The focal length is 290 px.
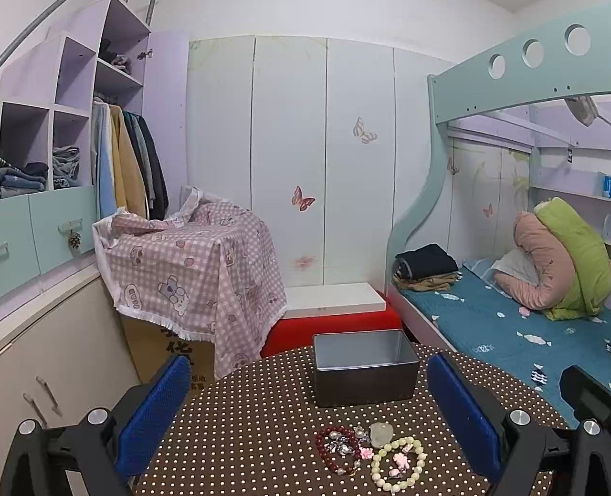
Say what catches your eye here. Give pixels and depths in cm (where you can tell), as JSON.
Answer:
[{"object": "cream bead bracelet", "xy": [397, 462]}, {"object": "open grey metal box", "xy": [365, 373], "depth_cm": 35.4}, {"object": "pale translucent stone", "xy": [381, 432], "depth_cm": 30.5}, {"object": "dark red bead bracelet", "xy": [332, 450]}]

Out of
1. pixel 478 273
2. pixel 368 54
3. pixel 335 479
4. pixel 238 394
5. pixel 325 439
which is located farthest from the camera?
pixel 478 273

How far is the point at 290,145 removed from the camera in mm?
1534

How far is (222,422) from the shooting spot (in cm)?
33.5

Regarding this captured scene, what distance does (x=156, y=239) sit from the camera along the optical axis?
90.7 centimetres

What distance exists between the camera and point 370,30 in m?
1.405

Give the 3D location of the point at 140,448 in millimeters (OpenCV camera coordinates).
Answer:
(-48, 56, 60)

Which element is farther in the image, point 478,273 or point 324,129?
point 478,273

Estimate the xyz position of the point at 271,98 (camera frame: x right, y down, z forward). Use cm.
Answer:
(-18.4, -82.2, 146.2)

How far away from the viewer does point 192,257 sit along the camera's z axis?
0.845 meters

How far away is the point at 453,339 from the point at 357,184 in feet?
3.193

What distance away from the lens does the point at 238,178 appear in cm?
154.3

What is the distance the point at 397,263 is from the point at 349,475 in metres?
1.437

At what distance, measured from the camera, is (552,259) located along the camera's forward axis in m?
1.077

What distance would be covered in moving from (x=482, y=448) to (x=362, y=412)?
1.128 ft

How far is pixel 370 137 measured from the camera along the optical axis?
1.561 meters

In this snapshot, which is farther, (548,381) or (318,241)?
(318,241)

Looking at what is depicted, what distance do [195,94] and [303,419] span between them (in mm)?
1628
